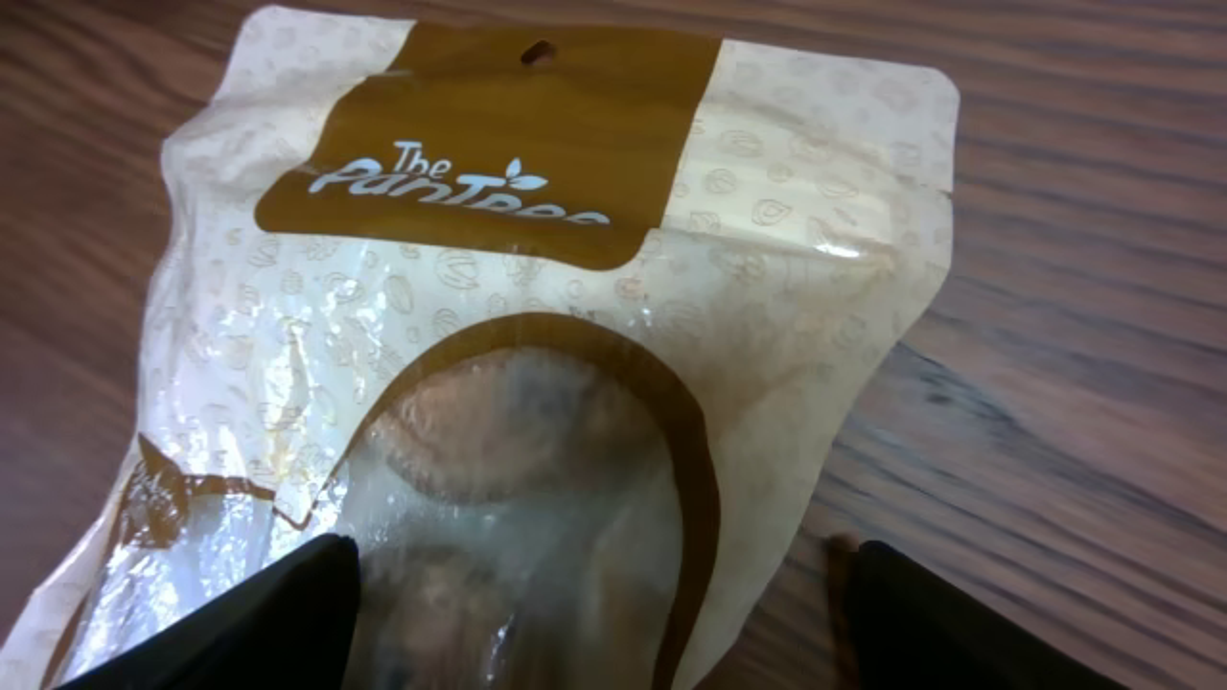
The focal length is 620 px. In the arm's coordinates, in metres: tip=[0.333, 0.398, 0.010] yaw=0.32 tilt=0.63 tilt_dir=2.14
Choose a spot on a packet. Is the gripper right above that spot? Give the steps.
Packet: at (547, 278)
Spot straight below the gripper: (606, 570)
Error right in the image ≈ -0.009 m
Error up in the image ≈ 0.044 m
Image right, in the arm's axes = (cos(yaw), sin(yaw)) = (cos(0.32), sin(0.32)) = (0.949, 0.315)
Image up, in the arm's axes = (-sin(yaw), cos(yaw)) = (-0.315, 0.949)
Move = error right × image right + error up × image up = -0.009 × (0.949, 0.315) + 0.044 × (-0.315, 0.949) = (-0.022, 0.039) m
New position = tip + move = (0.333, 0.398) + (-0.022, 0.039) = (0.311, 0.437) m
Length of the move = √((-0.022)² + 0.039²) = 0.045 m
Lined up (within 0.02 m)? 0.045 ≥ 0.02, so no
